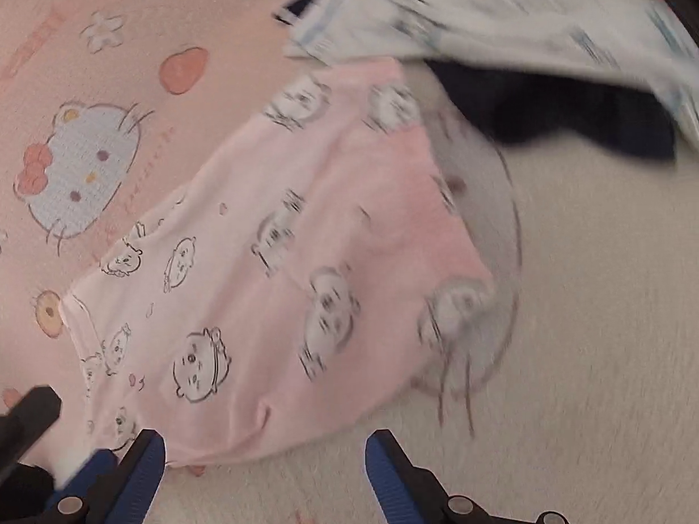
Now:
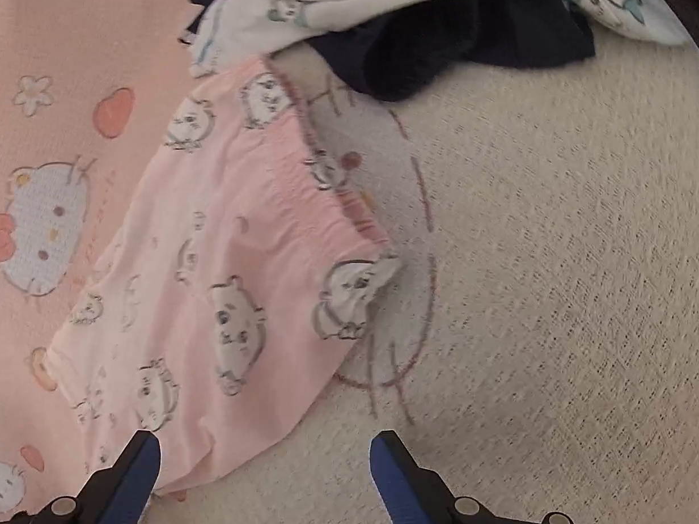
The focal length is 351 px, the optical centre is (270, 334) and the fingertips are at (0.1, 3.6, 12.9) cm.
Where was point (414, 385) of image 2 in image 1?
[480, 401]
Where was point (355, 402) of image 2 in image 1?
[423, 407]
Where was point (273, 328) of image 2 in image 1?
[367, 323]
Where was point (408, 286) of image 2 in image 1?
[492, 315]
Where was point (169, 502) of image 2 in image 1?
[182, 475]
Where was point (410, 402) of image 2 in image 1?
[475, 414]
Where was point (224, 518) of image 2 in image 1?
[248, 499]
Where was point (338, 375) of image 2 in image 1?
[414, 380]
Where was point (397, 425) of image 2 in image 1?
[458, 432]
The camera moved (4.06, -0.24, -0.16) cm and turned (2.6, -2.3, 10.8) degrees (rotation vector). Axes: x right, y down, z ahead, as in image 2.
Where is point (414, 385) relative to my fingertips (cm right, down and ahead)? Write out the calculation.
Same point in image 1: (480, 401)
Lens distortion: too large to triangulate
Depth ≈ 11.3 cm
Right of the camera ≈ 5.0 cm
Down from the camera ≈ 1.8 cm
From the fingertips = (right, down, depth) − fingertips = (5.0, 1.8, 11.3) − (0.1, 3.6, 12.9) = (4.9, -1.8, -1.6) cm
Between the fingers? no
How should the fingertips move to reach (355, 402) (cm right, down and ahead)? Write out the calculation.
Same point in image 1: (423, 407)
Lens distortion: too large to triangulate
Depth ≈ 13.0 cm
Right of the camera ≈ 3.3 cm
Down from the camera ≈ 2.6 cm
From the fingertips = (right, down, depth) − fingertips = (3.3, 2.6, 13.0) − (0.1, 3.6, 12.9) = (3.2, -1.0, 0.1) cm
Between the fingers? maybe
